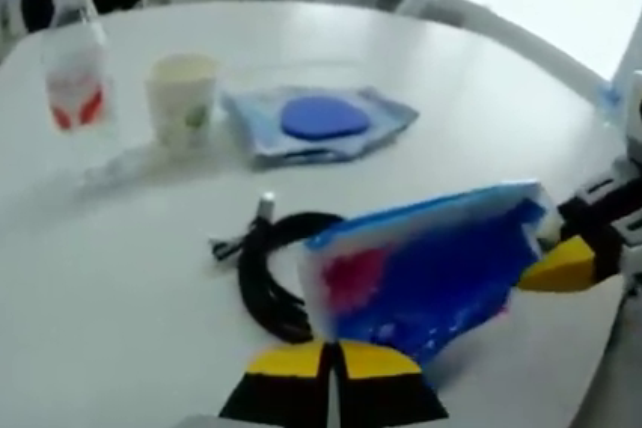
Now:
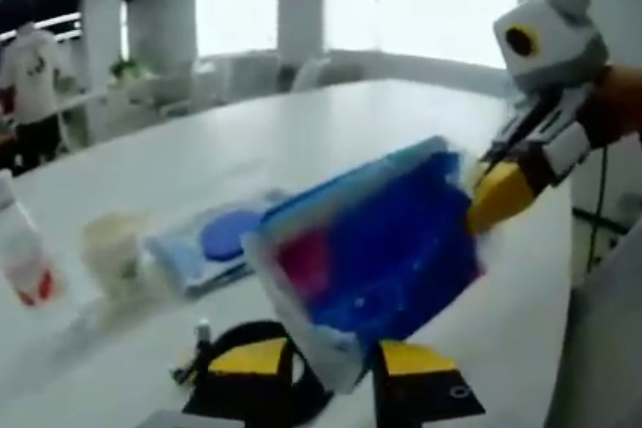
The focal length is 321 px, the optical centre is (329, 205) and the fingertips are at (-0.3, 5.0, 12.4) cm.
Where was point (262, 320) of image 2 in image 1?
[332, 214]
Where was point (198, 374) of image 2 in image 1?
[246, 254]
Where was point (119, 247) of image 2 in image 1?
[196, 88]
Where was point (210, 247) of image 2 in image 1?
[289, 123]
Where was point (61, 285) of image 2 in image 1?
[111, 110]
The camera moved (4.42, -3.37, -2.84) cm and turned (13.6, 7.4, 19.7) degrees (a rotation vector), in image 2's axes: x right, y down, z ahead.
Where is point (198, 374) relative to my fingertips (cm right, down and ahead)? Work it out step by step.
In image 1: (246, 254)
Lens distortion: too large to triangulate
Depth ≈ 21.1 cm
Right of the camera ≈ -10.3 cm
Down from the camera ≈ 13.3 cm
Offset = (right, down, depth) − fingertips = (-10.3, 13.3, 21.1) − (-0.3, 5.0, 12.4) = (-10.0, 8.3, 8.7) cm
Would closing now pinch that exact spot? no
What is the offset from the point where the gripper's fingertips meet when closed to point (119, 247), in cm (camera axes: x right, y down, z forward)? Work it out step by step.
In image 1: (196, 88)
Lens distortion: too large to triangulate
Depth ≈ 24.9 cm
Right of the camera ≈ -19.4 cm
Down from the camera ≈ 3.9 cm
Offset = (right, down, depth) − fingertips = (-19.4, 3.9, 24.9) − (-0.3, 5.0, 12.4) = (-19.1, -1.1, 12.5) cm
Would closing now pinch that exact spot? no
